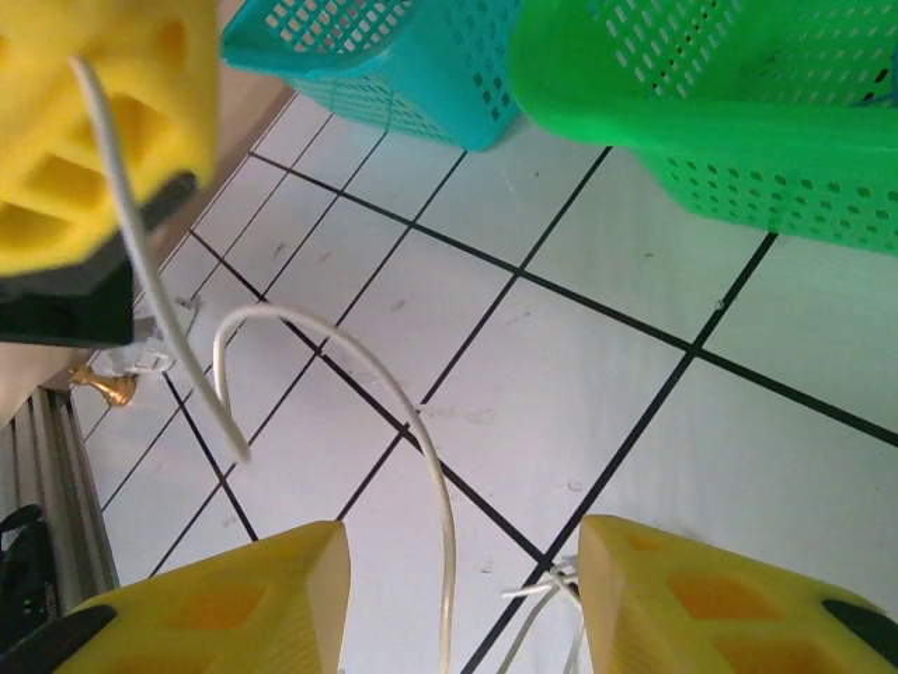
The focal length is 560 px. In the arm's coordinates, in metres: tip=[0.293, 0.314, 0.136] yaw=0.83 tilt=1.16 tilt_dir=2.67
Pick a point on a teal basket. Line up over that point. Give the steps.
Teal basket: at (410, 66)
Spot straight below the gripper: (663, 636)
Gap right in the image: about -0.037 m
Gap up in the image: about 0.235 m
Image right, in the arm's axes = (cos(yaw), sin(yaw)) = (cos(0.83), sin(0.83)) = (0.675, 0.738)
Image up, in the arm's axes = (-sin(yaw), cos(yaw)) = (-0.738, 0.675)
Move = gap right * image right + gap up * image up = -0.037 * (0.675, 0.738) + 0.235 * (-0.738, 0.675) = (-0.198, 0.131) m
Goal = tip + move = (0.293, 0.314) + (-0.198, 0.131) = (0.095, 0.445) m
Distance to move = sqrt((-0.198)^2 + 0.131^2) = 0.237 m
Lined up to begin with (within 0.02 m)? 0.237 >= 0.02, so no
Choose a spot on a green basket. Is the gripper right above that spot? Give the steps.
Green basket: at (780, 69)
Spot straight below the gripper: (663, 636)
Gap right in the image: about 0.107 m
Gap up in the image: about 0.215 m
Image right, in the arm's axes = (cos(yaw), sin(yaw)) = (cos(0.83), sin(0.83)) = (0.675, 0.738)
Image up, in the arm's axes = (-sin(yaw), cos(yaw)) = (-0.738, 0.675)
Move = gap right * image right + gap up * image up = 0.107 * (0.675, 0.738) + 0.215 * (-0.738, 0.675) = (-0.086, 0.224) m
Goal = tip + move = (0.293, 0.314) + (-0.086, 0.224) = (0.207, 0.538) m
Distance to move = sqrt((-0.086)^2 + 0.224^2) = 0.240 m
Lined up (within 0.02 m)? 0.240 >= 0.02, so no
